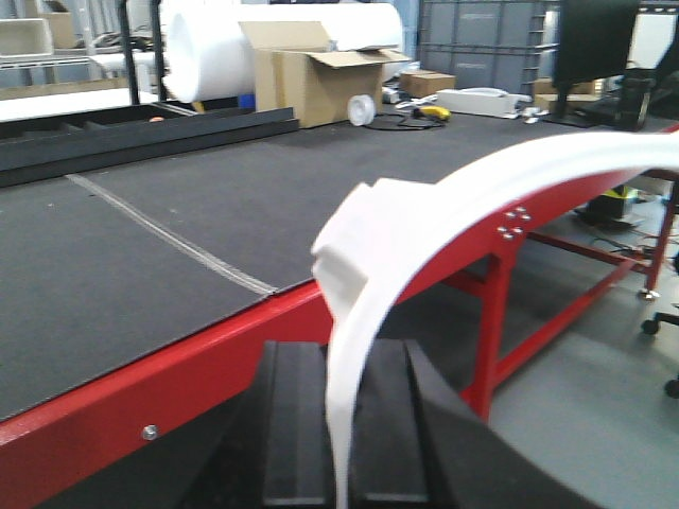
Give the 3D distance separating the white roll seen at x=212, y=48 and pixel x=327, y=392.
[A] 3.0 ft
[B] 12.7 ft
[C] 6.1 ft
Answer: C
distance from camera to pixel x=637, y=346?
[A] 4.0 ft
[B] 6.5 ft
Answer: B
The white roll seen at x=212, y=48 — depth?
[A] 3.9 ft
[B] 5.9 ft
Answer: B
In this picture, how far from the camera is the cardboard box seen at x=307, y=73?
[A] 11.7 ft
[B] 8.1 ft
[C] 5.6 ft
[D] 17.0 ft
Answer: C
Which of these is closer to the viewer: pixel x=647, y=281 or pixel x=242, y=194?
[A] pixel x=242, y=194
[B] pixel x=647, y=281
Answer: A
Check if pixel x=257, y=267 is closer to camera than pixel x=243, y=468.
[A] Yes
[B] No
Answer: B
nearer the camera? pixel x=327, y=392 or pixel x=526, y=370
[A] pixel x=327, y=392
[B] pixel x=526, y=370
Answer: A
